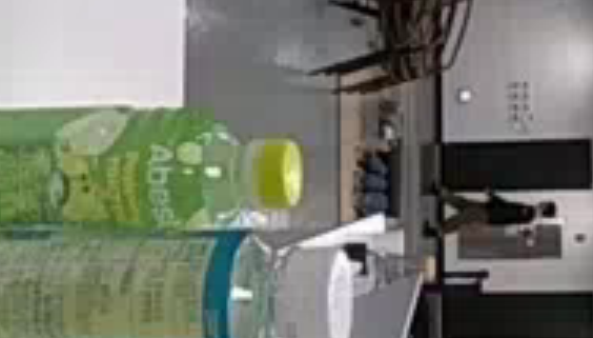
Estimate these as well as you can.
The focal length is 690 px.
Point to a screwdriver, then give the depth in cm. The camera can't see the screwdriver from here.
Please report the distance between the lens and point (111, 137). The depth is 29.3 cm.
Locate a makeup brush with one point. I can't tell, because I don't see any makeup brush.
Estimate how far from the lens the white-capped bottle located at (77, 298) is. Maybe 25.4 cm.
